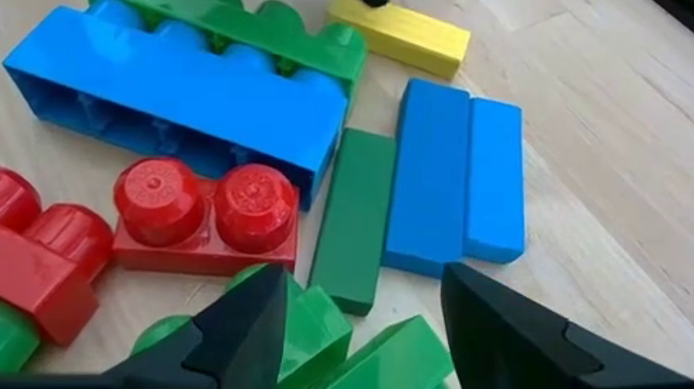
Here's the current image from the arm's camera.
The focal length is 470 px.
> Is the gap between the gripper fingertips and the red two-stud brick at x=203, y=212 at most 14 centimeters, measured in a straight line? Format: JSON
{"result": true}
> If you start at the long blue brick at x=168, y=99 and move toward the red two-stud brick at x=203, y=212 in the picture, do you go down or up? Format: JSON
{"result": "down"}
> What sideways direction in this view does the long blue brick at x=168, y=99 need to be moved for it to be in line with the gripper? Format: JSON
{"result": "right"}
